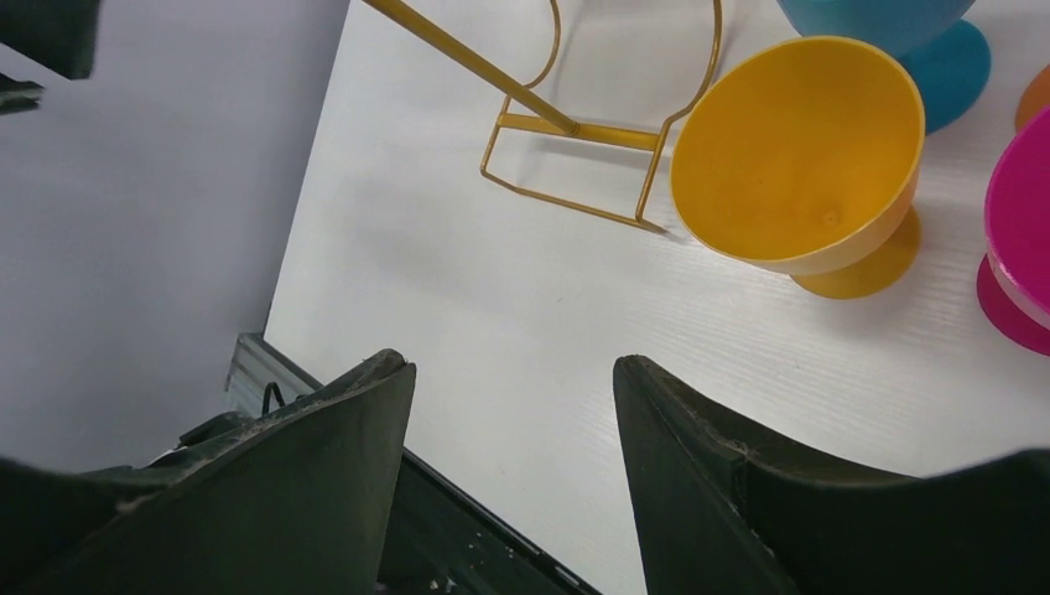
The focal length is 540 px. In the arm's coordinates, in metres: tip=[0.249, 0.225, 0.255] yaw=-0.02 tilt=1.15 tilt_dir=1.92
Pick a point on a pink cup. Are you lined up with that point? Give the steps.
Pink cup: pixel (1015, 265)
Going straight down, the gripper lands at: (758, 367)
Error right in the image ≈ 0.113 m
Error up in the image ≈ 0.027 m
Image right, in the arm's axes = (cos(yaw), sin(yaw)) = (cos(-0.02), sin(-0.02)) = (1.000, -0.020)
Image up, in the arm's axes = (-sin(yaw), cos(yaw)) = (0.020, 1.000)
Move = error right × image right + error up × image up = 0.113 × (1.000, -0.020) + 0.027 × (0.020, 1.000) = (0.114, 0.025) m
Target = tip + move = (0.249, 0.225) + (0.114, 0.025) = (0.363, 0.250) m
Length of the move = √(0.114² + 0.025²) = 0.117 m
Lined up (within 0.02 m)? 0.117 ≥ 0.02, so no
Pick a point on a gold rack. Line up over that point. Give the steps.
Gold rack: pixel (611, 133)
Going straight down, the gripper lands at: (758, 367)
Error right in the image ≈ -0.074 m
Error up in the image ≈ 0.161 m
Image right, in the arm's axes = (cos(yaw), sin(yaw)) = (cos(-0.02), sin(-0.02)) = (1.000, -0.020)
Image up, in the arm's axes = (-sin(yaw), cos(yaw)) = (0.020, 1.000)
Move = error right × image right + error up × image up = -0.074 × (1.000, -0.020) + 0.161 × (0.020, 1.000) = (-0.071, 0.162) m
Target = tip + move = (0.249, 0.225) + (-0.071, 0.162) = (0.178, 0.387) m
Length of the move = √((-0.071)² + 0.162²) = 0.177 m
Lined up before the move (within 0.02 m)? 0.177 ≥ 0.02, so no
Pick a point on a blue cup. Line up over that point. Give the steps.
Blue cup: pixel (916, 30)
Going straight down, the gripper lands at: (758, 367)
Error right in the image ≈ 0.097 m
Error up in the image ≈ 0.129 m
Image right, in the arm's axes = (cos(yaw), sin(yaw)) = (cos(-0.02), sin(-0.02)) = (1.000, -0.020)
Image up, in the arm's axes = (-sin(yaw), cos(yaw)) = (0.020, 1.000)
Move = error right × image right + error up × image up = 0.097 × (1.000, -0.020) + 0.129 × (0.020, 1.000) = (0.100, 0.127) m
Target = tip + move = (0.249, 0.225) + (0.100, 0.127) = (0.349, 0.352) m
Length of the move = √(0.100² + 0.127²) = 0.162 m
Lined up before the move (within 0.02 m)? 0.162 ≥ 0.02, so no
